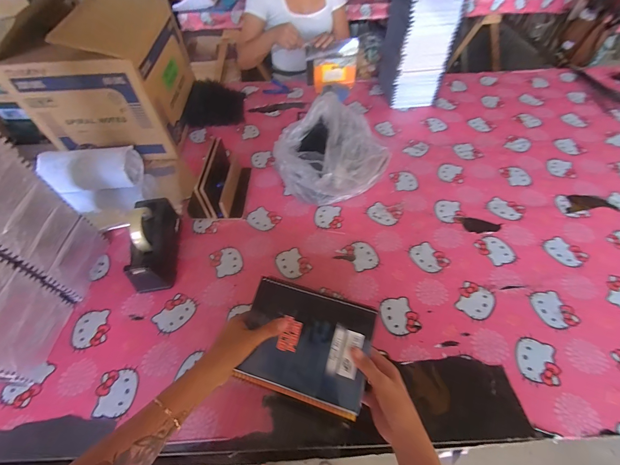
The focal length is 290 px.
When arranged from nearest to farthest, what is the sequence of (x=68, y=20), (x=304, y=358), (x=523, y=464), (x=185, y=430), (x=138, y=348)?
(x=304, y=358) → (x=185, y=430) → (x=138, y=348) → (x=68, y=20) → (x=523, y=464)

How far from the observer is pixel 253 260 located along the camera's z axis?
2.256ft

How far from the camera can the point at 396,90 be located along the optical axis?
3.338 feet

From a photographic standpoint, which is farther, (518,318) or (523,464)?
(523,464)

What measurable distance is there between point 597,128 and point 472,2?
148.7 centimetres

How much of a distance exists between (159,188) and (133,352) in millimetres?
515

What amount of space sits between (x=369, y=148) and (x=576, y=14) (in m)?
2.278

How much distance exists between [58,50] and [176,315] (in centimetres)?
69.1

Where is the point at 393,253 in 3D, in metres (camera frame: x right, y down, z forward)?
(0.199, 0.051, 0.689)

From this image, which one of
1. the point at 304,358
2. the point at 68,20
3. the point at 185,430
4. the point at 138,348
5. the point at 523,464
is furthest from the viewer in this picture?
the point at 523,464

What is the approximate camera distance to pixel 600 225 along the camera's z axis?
0.731 metres

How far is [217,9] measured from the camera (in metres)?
1.894

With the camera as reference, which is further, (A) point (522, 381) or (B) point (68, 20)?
(B) point (68, 20)

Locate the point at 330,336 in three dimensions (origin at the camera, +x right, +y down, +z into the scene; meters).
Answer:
(0.032, 0.159, 0.441)

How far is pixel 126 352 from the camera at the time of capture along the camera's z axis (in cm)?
57.5

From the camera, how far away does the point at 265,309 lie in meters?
0.468

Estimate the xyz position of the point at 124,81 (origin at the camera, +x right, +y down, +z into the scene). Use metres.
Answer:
(-0.472, -0.387, 0.734)

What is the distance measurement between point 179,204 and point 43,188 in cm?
28.0

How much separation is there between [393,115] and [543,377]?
0.878 m

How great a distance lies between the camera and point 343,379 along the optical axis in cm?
42.1

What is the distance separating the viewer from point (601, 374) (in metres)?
0.524

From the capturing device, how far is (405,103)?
105.3 cm

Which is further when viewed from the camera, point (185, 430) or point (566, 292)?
point (566, 292)
